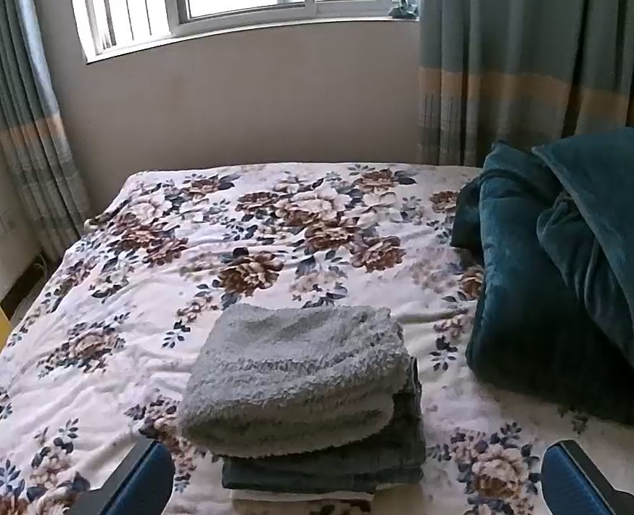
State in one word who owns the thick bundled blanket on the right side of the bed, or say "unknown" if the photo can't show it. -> unknown
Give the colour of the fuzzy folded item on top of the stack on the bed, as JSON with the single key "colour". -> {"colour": "grey"}
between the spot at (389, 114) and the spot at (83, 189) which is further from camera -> the spot at (83, 189)
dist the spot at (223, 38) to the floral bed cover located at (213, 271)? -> about 1.01 m
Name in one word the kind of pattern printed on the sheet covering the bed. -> floral
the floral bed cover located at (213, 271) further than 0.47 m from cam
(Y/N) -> Y
